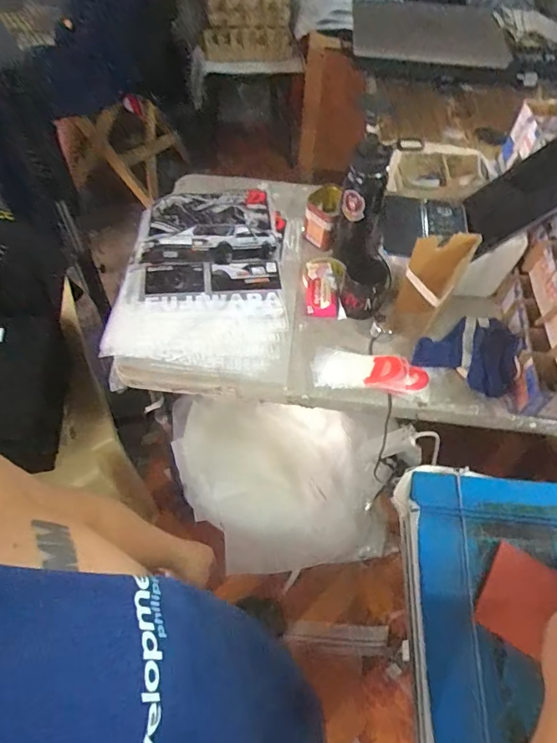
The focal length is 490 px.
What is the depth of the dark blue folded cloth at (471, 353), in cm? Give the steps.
Edges: (412, 356), (517, 356)
Real size ≈ 19.8 cm
Size in the image = 517 - 412 = 105 px
Depth = focal length × real size / size in the image = 490 × 19.8 / 105 = 92.4 cm
